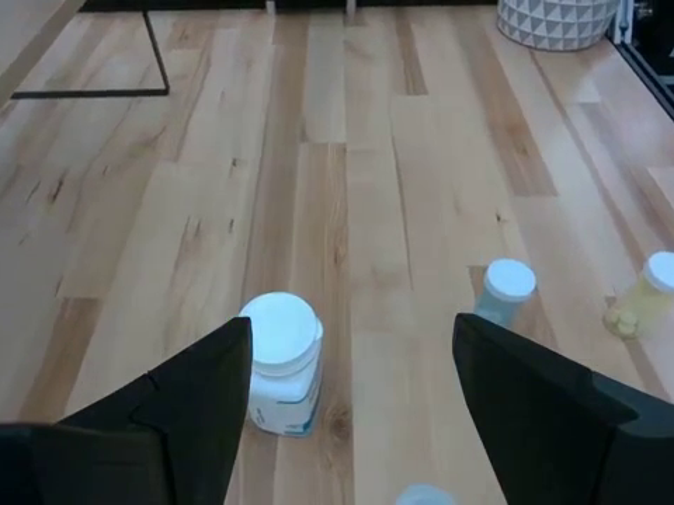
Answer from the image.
**Question:** How far does the surface at [517, 213] sit from the surface at [631, 321]? Give it in cm.
**Answer:** 11.8

**Question:** Find out if the surface at [594, 73] is farther than 30 cm from the camera
**Answer:** Yes.

**Question:** Looking at this photo, what's the depth of the surface at [230, 326]? Give it in cm.
**Answer:** 9.8

**Question:** How far away from the viewer does the surface at [20, 309] sit? Give it in cm.
**Answer:** 31.0

**Question:** Let me know the depth of the surface at [443, 139]. Give it in cm.
**Answer:** 44.0

